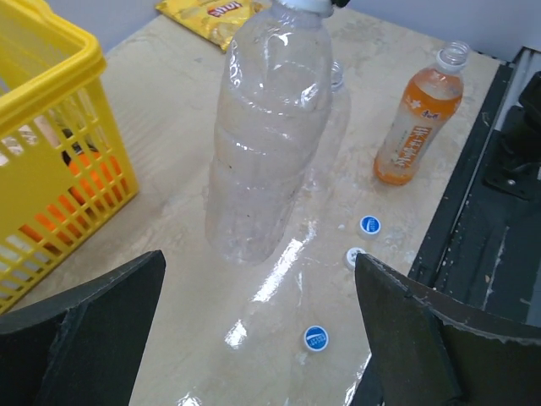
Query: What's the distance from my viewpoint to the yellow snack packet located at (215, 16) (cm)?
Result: 69.4 centimeters
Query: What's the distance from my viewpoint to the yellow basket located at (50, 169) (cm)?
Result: 34.0 centimeters
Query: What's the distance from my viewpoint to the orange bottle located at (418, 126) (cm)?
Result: 39.8 centimeters
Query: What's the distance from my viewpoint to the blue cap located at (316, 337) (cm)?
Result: 38.7 centimeters
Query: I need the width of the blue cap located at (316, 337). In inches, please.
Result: 1.2 inches
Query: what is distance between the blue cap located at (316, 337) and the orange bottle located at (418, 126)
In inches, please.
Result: 11.1 inches
